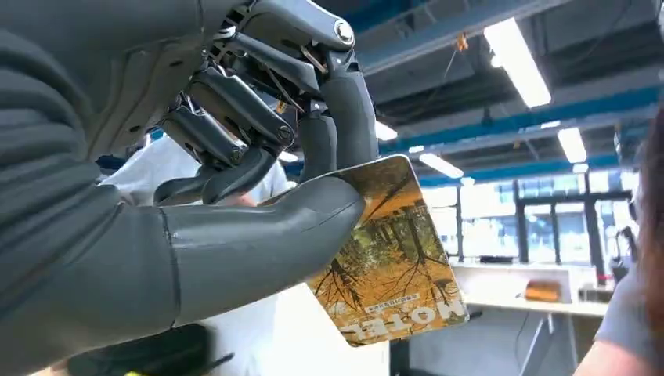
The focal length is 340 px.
> Camera-to-surface at (279,358) range? I need it in cm. Digits only.
37.6
> How far does the camera sit from the surface at (278,353)? I need it in cm. Digits only.
37.7
> Give the 3D distance separating the surface at (279,358) and the surface at (278,353). I need it in cm. Digits only.
0.5
> So how far away from us is the surface at (297,301) in this picture? I need it in cm. Digits only.
40.5
